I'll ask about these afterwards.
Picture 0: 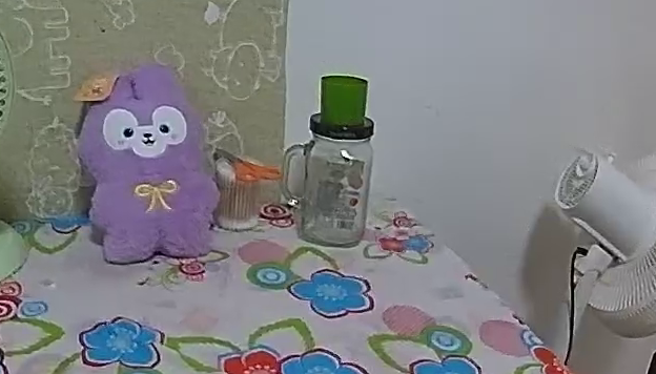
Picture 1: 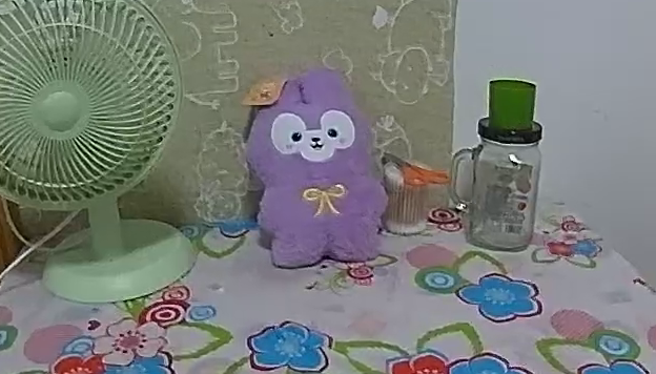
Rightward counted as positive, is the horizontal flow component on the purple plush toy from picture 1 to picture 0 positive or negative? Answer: negative
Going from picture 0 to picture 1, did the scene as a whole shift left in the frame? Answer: no
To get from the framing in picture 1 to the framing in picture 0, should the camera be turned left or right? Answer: right
